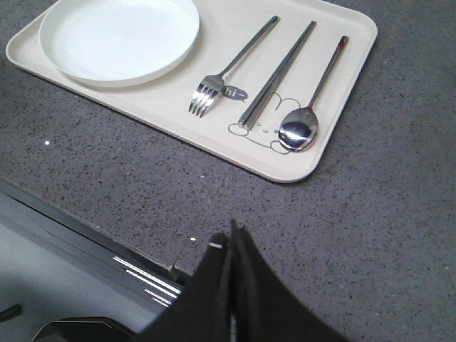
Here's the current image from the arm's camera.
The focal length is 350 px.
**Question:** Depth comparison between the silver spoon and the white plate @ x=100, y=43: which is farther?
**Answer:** the white plate

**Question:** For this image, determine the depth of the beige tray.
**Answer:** 375mm

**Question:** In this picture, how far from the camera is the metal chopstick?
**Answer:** 361mm

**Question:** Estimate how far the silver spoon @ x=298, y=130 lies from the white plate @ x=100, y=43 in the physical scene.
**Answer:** 257mm

